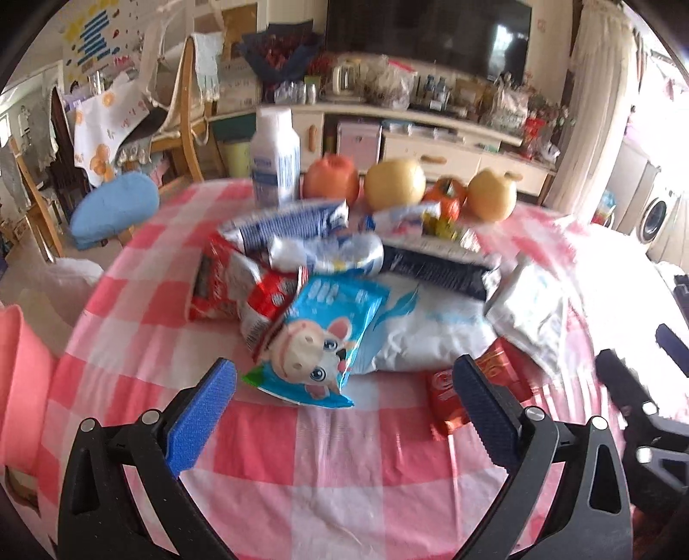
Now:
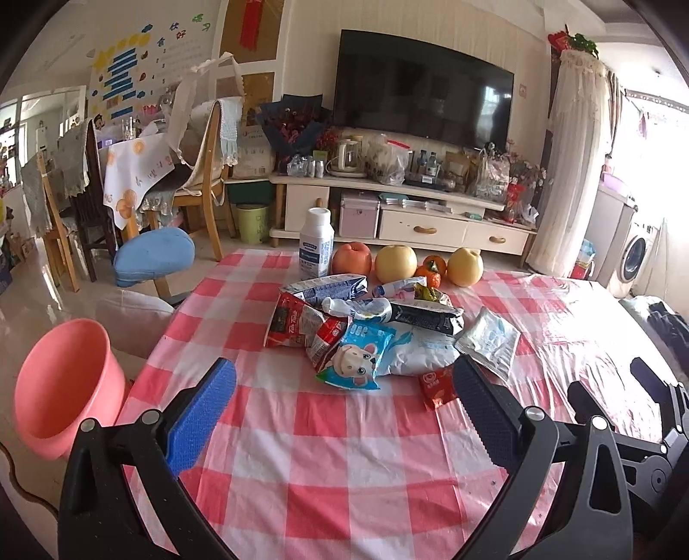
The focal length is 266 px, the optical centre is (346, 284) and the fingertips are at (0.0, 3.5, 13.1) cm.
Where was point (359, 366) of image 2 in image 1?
[316, 364]
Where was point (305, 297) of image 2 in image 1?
[244, 238]
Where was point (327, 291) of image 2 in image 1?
[279, 227]
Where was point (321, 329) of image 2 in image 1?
[253, 294]
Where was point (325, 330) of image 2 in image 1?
[259, 295]
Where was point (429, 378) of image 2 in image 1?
[444, 381]
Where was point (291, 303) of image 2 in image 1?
[216, 250]
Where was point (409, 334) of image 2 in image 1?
[413, 296]
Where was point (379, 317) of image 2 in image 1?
[360, 269]
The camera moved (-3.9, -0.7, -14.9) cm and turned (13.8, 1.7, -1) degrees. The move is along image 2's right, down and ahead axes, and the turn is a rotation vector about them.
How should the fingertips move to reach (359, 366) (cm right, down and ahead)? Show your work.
Match in image 1: (316, 364)
Lens distortion: small
With the camera's turn undone = (316, 364) rotated by (-13.8, -1.7, 1) degrees = (302, 441)
Shift in y = 441 − 366 = 75 px
Pixels from centre = 441 − 284 = 157 px
Depth = (focal length × move down − pixels from centre × move ahead) ÷ shift = (266 × (-0.7) − 157 × (-14.9)) ÷ 75 = (-186.2 − (-2339.3)) ÷ 75 = 2153.1 ÷ 75 = 28.7 cm
Right of the camera ≈ 1.5 cm
Down from the camera ≈ 9.1 cm
Offset = (right, down, depth) − fingertips = (1.5, 9.1, 28.7) − (0.0, 3.5, 13.1) = (1.5, 5.6, 15.6) cm
Between the fingers? no
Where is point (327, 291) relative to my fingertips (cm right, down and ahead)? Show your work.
Match in image 1: (279, 227)
Lens distortion: small
With the camera's turn undone = (279, 227) rotated by (-13.8, -1.7, 1) degrees = (273, 291)
Shift in x = 273 − 327 = -54 px
Pixels from centre = 273 − 346 = -73 px
Depth = (focal length × move right − pixels from centre × move ahead) ÷ shift = (266 × (-3.9) − (-73) × (-14.9)) ÷ (-54) = (-1037.4 − 1087.7) ÷ (-54) = -2125.1 ÷ (-54) = 39.4 cm
Right of the camera = (x − centre x) × depth ÷ focal length = (327 − 346) × 39.4 ÷ 266 = -2.8 cm
Down from the camera = (y − centre y) × depth ÷ focal length = (291 − 284) × 39.4 ÷ 266 = 1.0 cm
Offset = (right, down, depth) − fingertips = (-2.8, 1.0, 39.4) − (0.0, 3.5, 13.1) = (-2.8, -2.5, 26.3) cm
Between the fingers? no
